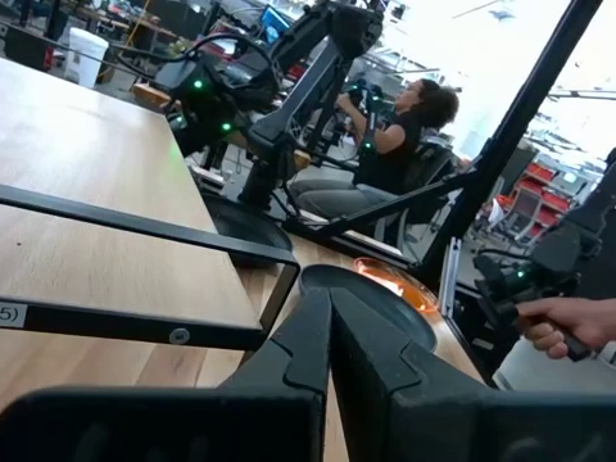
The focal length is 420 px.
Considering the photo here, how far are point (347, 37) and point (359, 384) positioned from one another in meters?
0.713

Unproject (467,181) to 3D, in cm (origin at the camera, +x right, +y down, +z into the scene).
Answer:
(30.5, -9.4, 80.4)

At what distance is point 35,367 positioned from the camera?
11.24 inches

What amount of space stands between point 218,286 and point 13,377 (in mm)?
185

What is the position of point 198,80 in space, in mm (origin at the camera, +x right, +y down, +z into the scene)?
(-149, -204, 557)

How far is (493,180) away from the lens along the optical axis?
0.806 m

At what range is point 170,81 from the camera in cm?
54.2

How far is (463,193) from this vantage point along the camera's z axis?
81.1 cm

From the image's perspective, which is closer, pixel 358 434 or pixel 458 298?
pixel 358 434

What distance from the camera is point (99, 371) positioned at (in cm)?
30.8

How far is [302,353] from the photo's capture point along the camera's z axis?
6.8 centimetres

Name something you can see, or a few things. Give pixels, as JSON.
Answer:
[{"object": "table", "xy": [62, 141]}]

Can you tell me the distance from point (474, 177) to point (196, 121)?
1.722 feet

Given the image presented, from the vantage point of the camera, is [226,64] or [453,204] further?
[453,204]

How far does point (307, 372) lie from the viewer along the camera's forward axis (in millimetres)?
62

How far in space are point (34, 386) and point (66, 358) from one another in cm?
3.4

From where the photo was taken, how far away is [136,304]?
160mm

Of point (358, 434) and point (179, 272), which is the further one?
point (179, 272)
